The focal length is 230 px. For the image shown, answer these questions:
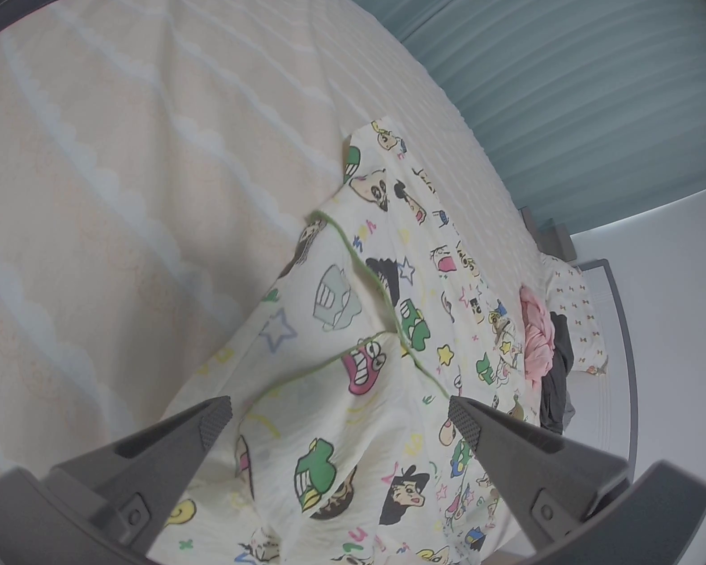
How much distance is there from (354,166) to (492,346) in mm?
323

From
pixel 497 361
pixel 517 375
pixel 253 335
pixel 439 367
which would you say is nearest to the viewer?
pixel 253 335

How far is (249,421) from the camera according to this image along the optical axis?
101 millimetres

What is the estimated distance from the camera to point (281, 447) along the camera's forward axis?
0.353 ft

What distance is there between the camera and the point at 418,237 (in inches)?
10.24

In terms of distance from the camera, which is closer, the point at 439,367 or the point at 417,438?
the point at 417,438

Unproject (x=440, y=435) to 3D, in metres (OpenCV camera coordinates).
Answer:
(0.091, 0.156, 0.205)

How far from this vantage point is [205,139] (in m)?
0.125

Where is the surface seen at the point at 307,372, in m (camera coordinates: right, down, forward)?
(-0.026, 0.053, 0.130)

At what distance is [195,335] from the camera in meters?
0.101

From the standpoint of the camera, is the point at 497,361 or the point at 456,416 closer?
the point at 456,416

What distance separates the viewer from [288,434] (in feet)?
0.373

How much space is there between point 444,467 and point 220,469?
231 mm

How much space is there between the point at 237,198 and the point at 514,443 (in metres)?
0.178

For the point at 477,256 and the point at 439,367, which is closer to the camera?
the point at 439,367

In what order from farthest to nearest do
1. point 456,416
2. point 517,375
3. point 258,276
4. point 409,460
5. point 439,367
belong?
point 517,375 → point 439,367 → point 409,460 → point 258,276 → point 456,416

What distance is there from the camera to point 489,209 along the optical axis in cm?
58.1

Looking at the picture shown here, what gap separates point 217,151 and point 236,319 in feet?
0.375

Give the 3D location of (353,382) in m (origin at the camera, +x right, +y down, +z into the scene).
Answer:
(0.001, 0.071, 0.156)

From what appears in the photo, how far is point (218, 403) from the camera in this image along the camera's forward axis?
0.076 metres

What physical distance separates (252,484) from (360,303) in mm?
136

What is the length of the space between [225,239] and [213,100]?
12.3cm

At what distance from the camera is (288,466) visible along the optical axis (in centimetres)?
10.4
